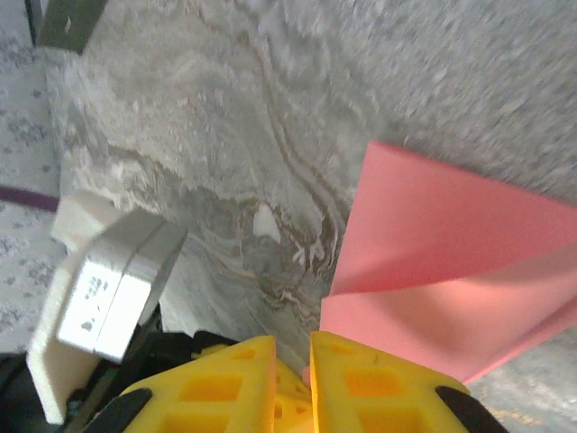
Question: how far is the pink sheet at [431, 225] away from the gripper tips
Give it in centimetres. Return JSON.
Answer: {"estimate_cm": 5.7}

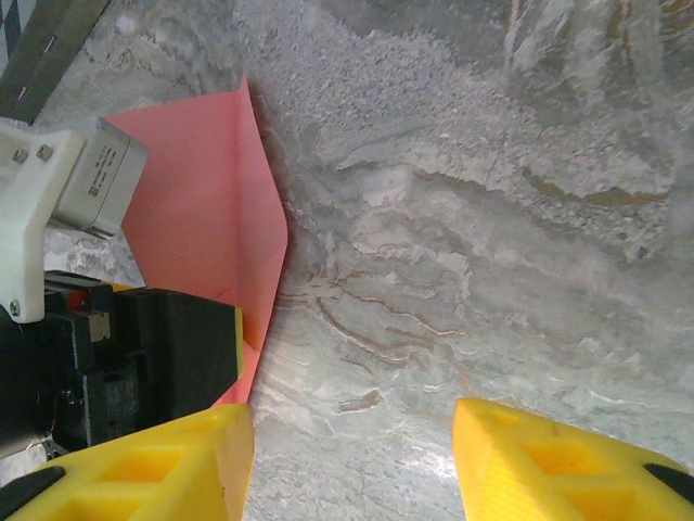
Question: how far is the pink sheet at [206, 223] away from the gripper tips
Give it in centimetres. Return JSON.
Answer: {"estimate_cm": 16.7}

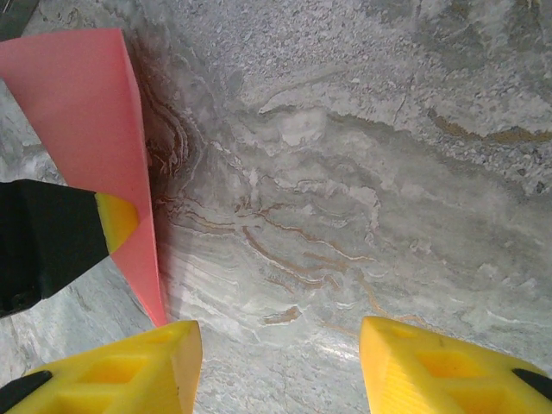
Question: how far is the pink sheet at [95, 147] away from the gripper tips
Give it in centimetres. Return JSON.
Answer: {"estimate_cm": 19.6}

